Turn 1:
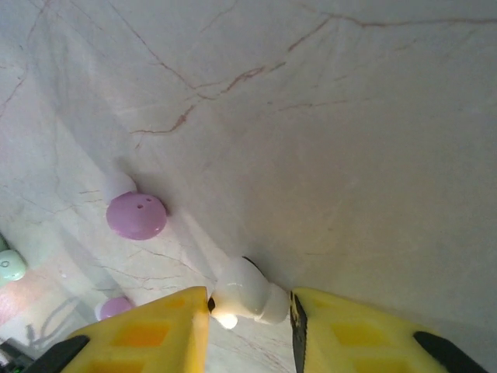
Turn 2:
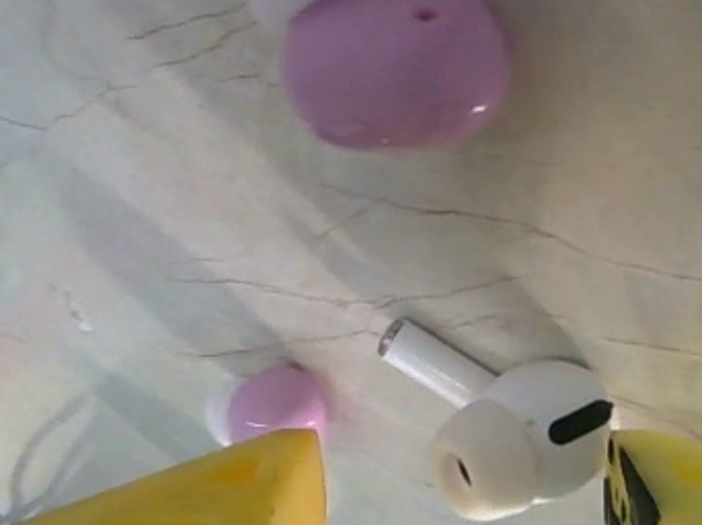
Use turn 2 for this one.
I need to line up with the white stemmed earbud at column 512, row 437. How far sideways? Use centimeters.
right: 0.6 cm
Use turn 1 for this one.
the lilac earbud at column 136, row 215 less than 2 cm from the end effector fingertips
nope
